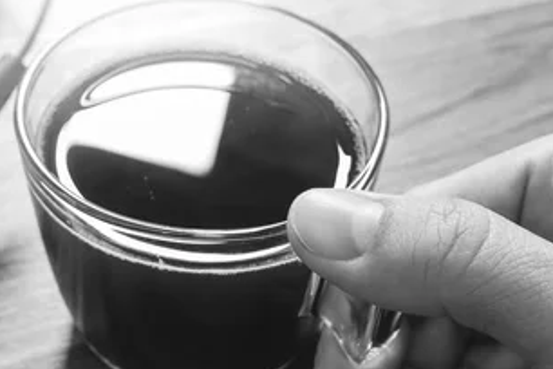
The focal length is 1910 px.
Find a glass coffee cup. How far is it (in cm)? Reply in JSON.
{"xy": [196, 187], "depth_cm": 42.5}
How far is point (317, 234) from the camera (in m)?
0.390
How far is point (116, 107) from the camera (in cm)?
45.0
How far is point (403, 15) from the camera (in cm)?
55.0
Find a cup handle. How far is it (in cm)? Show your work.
Position in the image: (349, 319)
Edge pixels: (306, 293), (387, 342)
Apparent size = sqrt((387 - 306)^2 + (342 - 293)^2) = 95 px
True size: about 2.1 cm
Distance = focal length * true size / apparent size = 1910 * 2.1 / 95 = 42.2 cm
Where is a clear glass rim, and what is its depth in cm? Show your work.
Position in the image: (161, 228)
Edge pixels: (20, 145), (385, 113)
Apparent size = sqrt((385 - 20)^2 + (145 - 113)^2) = 366 px
True size: about 7.6 cm
Distance = focal length * true size / apparent size = 1910 * 7.6 / 366 = 39.7 cm
